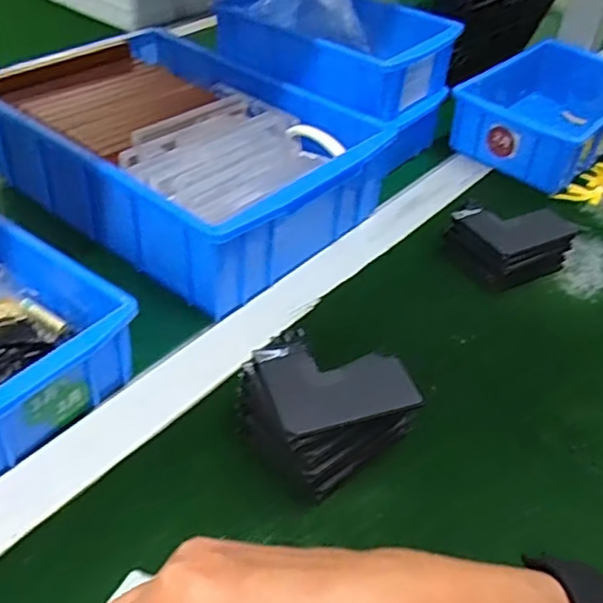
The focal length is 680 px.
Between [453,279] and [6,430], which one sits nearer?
[6,430]

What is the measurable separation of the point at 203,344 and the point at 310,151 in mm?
180

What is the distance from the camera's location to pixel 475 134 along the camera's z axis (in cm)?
64.8

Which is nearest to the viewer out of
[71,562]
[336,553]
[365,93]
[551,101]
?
[336,553]

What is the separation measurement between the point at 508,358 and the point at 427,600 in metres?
0.251

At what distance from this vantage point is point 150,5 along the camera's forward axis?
85.0 centimetres

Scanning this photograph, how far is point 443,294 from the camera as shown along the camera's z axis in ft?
1.657

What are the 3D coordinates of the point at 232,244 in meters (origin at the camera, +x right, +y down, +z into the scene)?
(-0.044, -0.037, 0.438)

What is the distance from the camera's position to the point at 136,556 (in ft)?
1.130

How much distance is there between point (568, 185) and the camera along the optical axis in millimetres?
639

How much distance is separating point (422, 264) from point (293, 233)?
110 millimetres

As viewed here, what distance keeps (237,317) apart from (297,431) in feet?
0.514

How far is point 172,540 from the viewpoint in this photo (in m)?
0.351

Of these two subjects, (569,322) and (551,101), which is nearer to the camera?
(569,322)

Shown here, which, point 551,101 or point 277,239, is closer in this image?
point 277,239

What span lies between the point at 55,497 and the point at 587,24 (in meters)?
0.689

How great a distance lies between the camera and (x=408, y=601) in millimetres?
231

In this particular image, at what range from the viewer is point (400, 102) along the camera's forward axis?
1.894ft

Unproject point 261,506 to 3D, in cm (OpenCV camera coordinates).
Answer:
(-2.1, 11.0, 36.3)

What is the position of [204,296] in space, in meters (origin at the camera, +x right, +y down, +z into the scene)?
(-0.065, -0.003, 0.458)

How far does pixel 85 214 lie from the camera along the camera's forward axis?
1.703 feet

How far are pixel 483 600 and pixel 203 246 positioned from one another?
27.0 cm

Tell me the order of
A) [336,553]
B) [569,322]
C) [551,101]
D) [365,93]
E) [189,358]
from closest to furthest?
[336,553]
[189,358]
[569,322]
[365,93]
[551,101]
